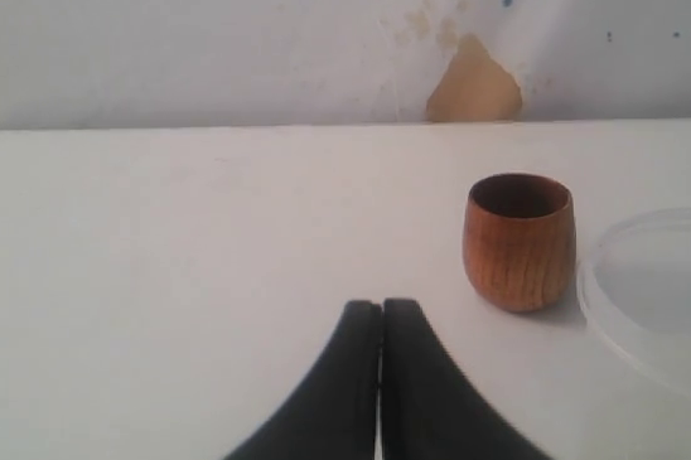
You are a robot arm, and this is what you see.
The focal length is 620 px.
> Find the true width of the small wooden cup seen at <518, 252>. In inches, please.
About 2.8 in
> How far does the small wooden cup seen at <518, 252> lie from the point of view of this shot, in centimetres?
About 38.6 cm
